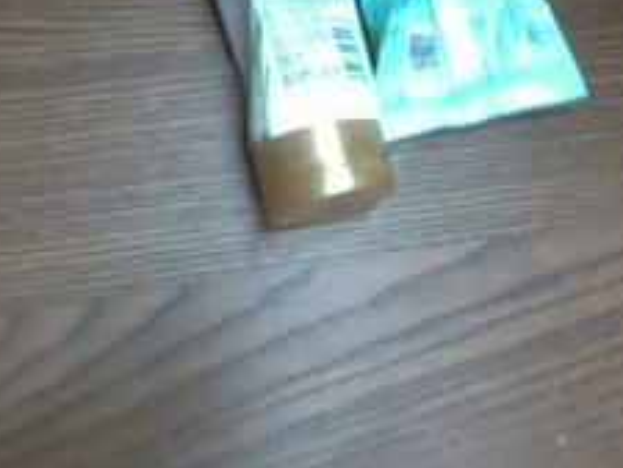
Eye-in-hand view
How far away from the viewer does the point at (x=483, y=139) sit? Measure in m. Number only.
0.361

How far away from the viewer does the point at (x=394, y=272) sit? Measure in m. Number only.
0.352

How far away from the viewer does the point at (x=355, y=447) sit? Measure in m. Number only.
0.343

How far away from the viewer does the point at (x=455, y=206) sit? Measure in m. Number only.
0.357

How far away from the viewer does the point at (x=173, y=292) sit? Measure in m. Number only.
0.342

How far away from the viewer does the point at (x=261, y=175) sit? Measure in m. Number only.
0.319

